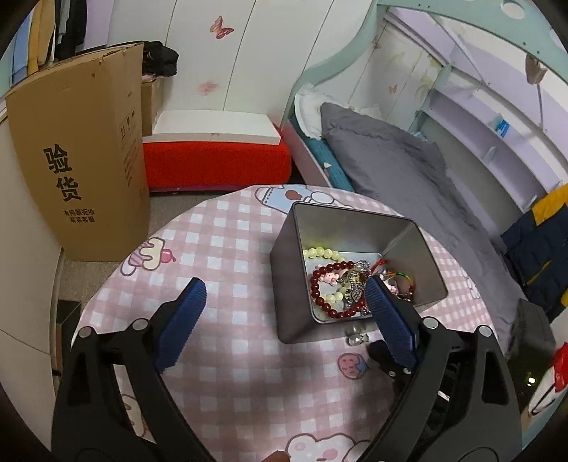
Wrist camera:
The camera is seventeen centimetres above the tabletop.
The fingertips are six centimetres off the tabletop.
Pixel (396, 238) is four centimetres above the tabletop.
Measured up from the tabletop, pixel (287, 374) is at zero centimetres.
